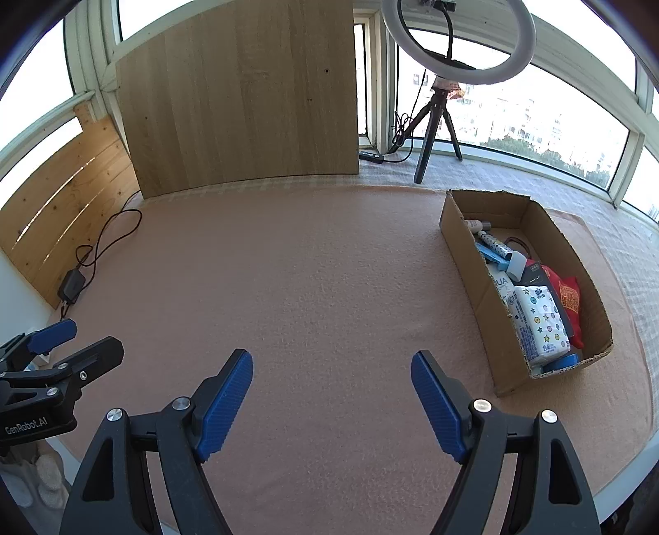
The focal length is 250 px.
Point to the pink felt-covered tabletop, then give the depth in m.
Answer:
(321, 288), 0.298 m

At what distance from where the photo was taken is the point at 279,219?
38.5 cm

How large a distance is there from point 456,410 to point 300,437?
0.579 ft

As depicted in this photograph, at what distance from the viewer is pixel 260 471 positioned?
7.03 inches

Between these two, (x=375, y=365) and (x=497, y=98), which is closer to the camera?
(x=375, y=365)

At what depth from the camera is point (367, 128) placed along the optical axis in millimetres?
517

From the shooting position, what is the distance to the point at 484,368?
22.0 centimetres

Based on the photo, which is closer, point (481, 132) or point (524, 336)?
point (524, 336)

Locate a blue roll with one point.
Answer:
(562, 362)

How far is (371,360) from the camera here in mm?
240

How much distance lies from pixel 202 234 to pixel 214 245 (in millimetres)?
47

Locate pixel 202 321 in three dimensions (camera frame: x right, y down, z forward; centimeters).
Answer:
(-15.7, 4.3, 28.0)

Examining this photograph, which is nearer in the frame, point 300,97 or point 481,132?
point 300,97

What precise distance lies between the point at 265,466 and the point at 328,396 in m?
0.093

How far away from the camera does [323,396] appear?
0.222 m

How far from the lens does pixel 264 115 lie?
1.270 ft

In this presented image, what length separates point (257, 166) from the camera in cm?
46.2

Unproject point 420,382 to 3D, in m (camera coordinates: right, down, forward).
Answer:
(0.037, 0.039, 0.094)

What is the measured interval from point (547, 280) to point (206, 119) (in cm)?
62.3
